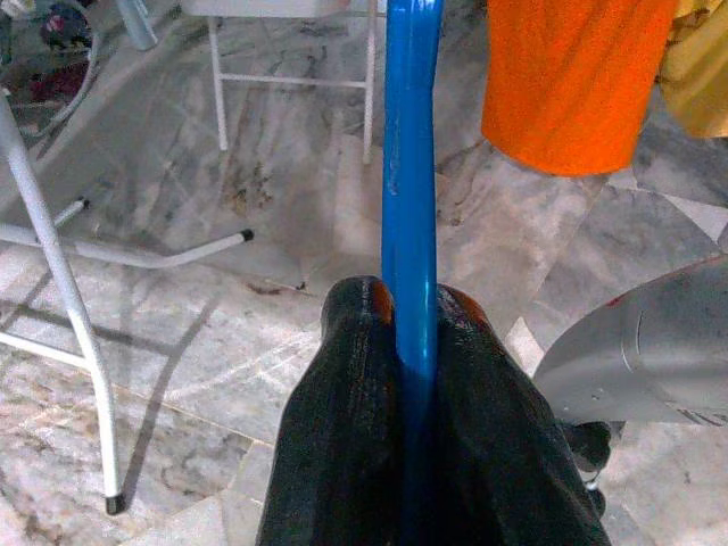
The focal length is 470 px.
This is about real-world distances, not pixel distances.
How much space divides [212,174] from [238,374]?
53.6cm

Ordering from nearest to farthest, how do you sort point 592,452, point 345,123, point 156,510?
point 592,452, point 156,510, point 345,123

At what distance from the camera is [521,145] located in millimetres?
1054

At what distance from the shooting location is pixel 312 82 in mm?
1267

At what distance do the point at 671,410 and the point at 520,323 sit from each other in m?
0.595

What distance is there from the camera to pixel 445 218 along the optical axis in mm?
1039

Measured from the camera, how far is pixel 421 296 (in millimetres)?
73

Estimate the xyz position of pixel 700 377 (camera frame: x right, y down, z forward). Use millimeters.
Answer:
(186, 58, 256)

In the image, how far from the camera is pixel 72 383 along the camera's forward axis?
34.25 inches

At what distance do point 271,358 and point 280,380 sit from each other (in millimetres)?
48

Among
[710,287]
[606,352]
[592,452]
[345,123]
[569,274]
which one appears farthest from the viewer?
[345,123]

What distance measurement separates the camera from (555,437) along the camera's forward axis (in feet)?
0.199

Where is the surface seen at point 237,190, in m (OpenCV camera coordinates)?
(-0.311, -0.197, 1.098)

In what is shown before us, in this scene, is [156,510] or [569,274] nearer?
[156,510]

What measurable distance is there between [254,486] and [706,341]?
697 millimetres

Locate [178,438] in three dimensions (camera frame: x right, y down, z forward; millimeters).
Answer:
(-330, 288, 800)

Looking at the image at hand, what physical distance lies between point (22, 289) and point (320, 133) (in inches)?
29.93

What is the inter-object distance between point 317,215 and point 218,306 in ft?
0.961

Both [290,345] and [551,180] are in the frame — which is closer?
[290,345]

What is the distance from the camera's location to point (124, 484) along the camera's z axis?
765 millimetres

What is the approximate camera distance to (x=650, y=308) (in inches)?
11.21

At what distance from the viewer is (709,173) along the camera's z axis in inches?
41.05

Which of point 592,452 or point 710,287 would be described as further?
point 592,452
